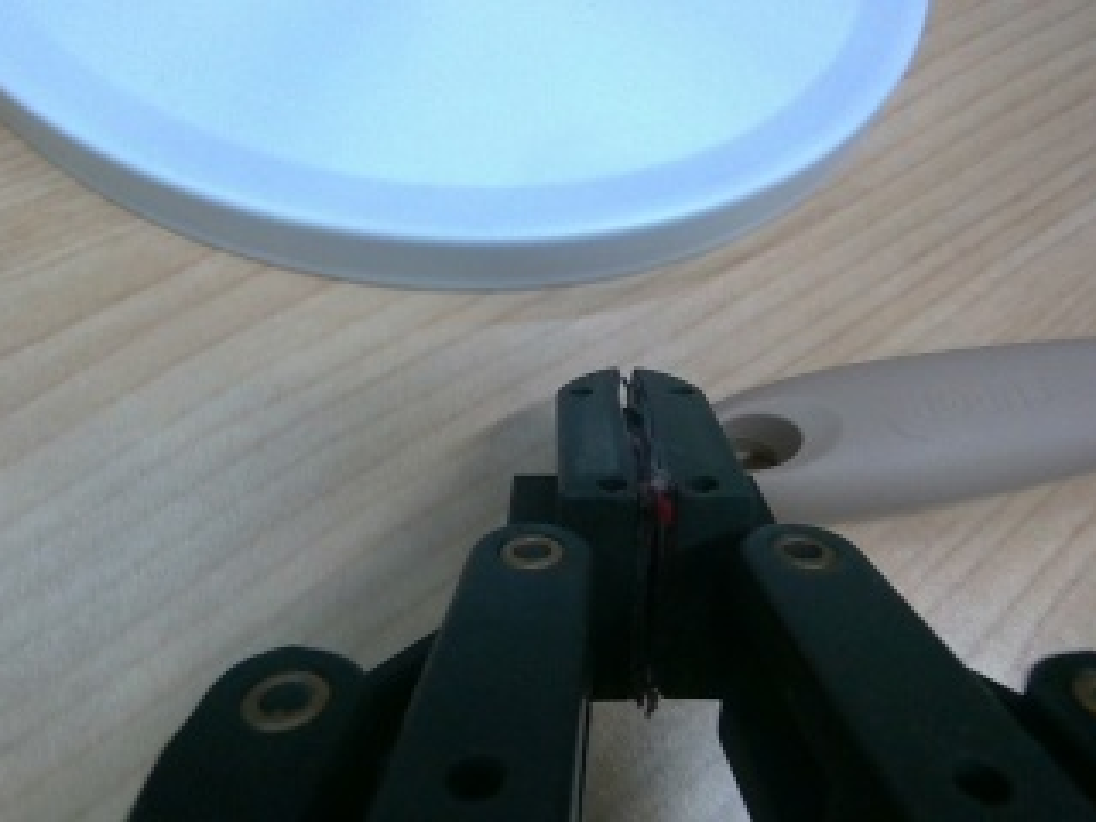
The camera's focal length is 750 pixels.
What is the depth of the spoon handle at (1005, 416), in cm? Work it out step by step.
Actual span ≈ 2.1 cm
Edges: (993, 349), (1018, 487)
Span in the image = sqrt((1018 - 993)^2 + (487 - 349)^2) = 140 px
Depth = focal length * actual span / span in the image = 750 * 2.1 / 140 = 11.2 cm
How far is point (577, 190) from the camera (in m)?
0.123
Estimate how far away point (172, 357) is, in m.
0.112
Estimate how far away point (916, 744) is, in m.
0.049
